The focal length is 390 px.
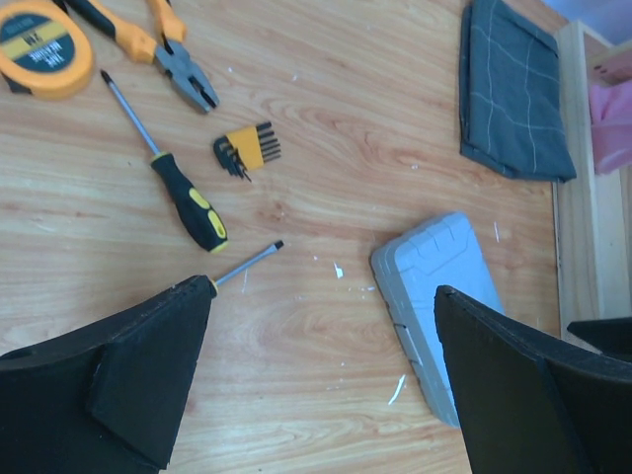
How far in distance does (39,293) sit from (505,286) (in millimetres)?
492

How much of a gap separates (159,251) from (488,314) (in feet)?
0.822

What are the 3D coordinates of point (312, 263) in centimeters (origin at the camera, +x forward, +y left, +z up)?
(35.8, 0.9, -2.1)

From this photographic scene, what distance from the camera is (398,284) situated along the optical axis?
0.359 metres

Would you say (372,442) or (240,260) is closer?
(240,260)

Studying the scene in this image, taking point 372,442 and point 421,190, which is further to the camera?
point 421,190

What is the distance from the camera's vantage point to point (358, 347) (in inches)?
14.70

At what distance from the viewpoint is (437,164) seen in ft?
1.511

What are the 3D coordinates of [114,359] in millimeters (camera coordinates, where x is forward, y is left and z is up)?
(83, 45, -26)

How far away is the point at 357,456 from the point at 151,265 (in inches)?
10.04

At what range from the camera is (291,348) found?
1.107 ft

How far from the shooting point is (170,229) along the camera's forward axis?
0.977 feet

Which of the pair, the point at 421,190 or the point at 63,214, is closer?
the point at 63,214

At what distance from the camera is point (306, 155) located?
1.208ft

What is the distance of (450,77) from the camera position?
0.493m

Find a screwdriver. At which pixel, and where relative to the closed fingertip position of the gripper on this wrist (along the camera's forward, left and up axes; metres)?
[249, 263], offset (0.173, 0.060, 0.000)

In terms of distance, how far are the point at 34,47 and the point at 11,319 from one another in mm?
176

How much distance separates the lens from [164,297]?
118 mm
